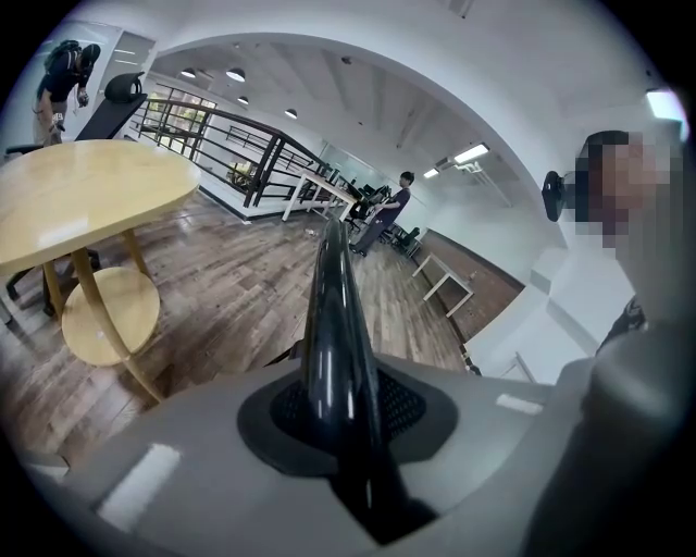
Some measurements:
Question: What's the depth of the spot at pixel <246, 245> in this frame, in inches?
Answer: 52.0 inches

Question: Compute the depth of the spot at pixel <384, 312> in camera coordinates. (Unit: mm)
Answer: 1769 millimetres

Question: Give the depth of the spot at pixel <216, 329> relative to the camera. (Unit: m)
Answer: 0.680 metres

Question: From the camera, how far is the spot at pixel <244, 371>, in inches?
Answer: 24.3 inches

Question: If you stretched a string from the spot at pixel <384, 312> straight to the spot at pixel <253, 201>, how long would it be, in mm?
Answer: 2002 millimetres

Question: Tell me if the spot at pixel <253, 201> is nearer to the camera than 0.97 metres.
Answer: no

